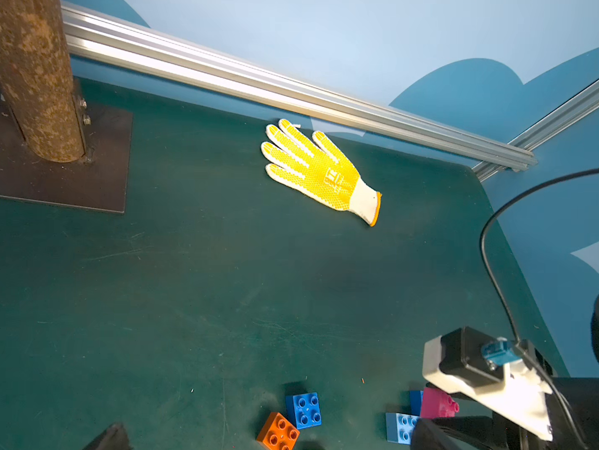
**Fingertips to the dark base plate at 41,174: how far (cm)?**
approx. 34.0 cm

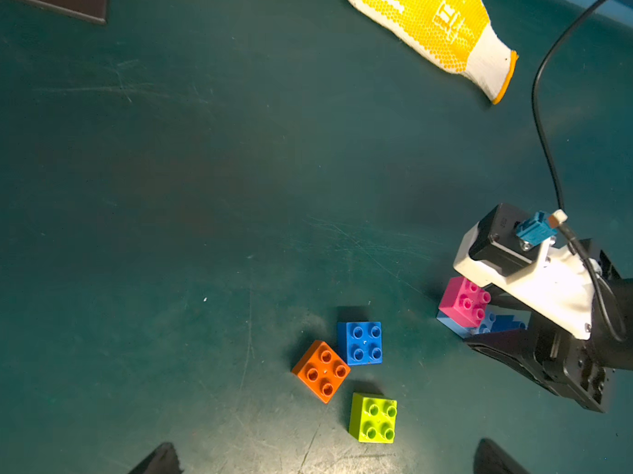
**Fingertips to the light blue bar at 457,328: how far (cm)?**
approx. 22.6 cm

